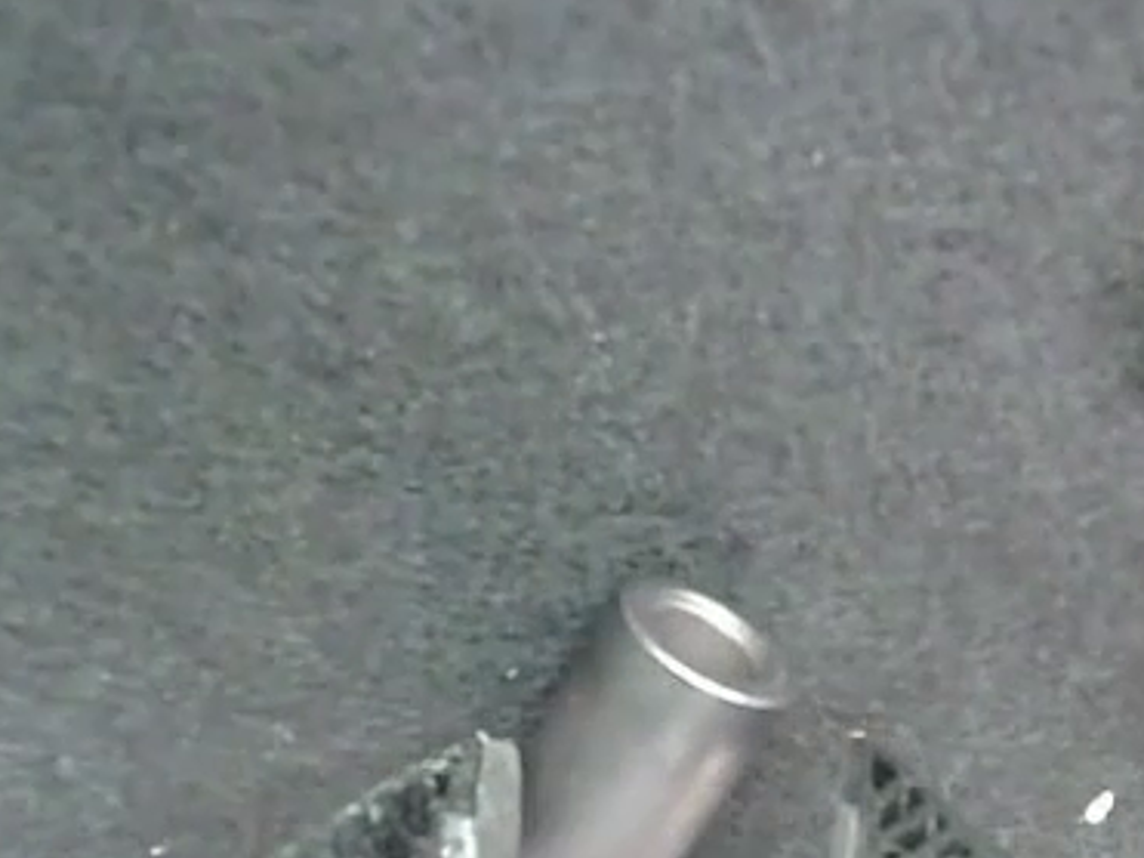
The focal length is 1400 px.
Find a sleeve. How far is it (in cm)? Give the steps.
Pixel: (633, 807)
Endpoints: (538, 729), (699, 832)
Apparent size = sqrt((699 - 538)^2 + (832 - 729)^2) = 191 px
Real size: about 1.8 cm
Distance = focal length * real size / apparent size = 1400 * 1.8 / 191 = 13.2 cm
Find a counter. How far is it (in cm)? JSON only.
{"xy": [47, 313], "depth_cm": 11.9}
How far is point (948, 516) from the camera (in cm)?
13.1
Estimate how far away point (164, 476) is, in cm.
12.7
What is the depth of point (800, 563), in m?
0.133
